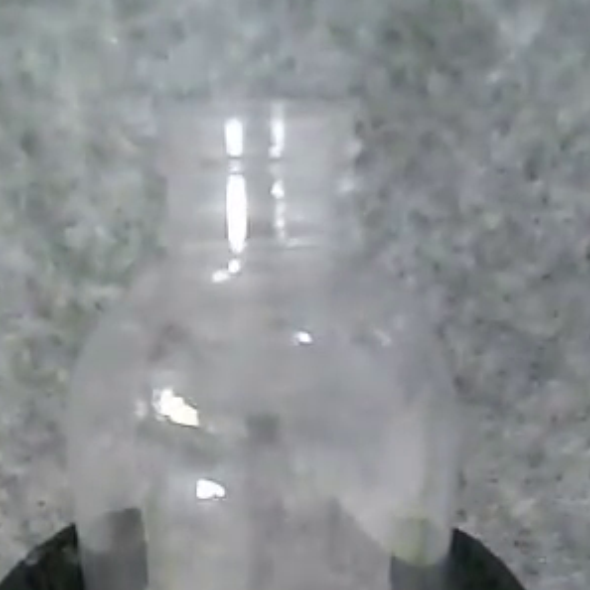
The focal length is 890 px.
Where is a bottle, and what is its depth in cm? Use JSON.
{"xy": [263, 412], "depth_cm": 12.0}
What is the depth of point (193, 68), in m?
0.116
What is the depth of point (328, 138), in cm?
11.8
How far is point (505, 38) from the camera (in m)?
0.116
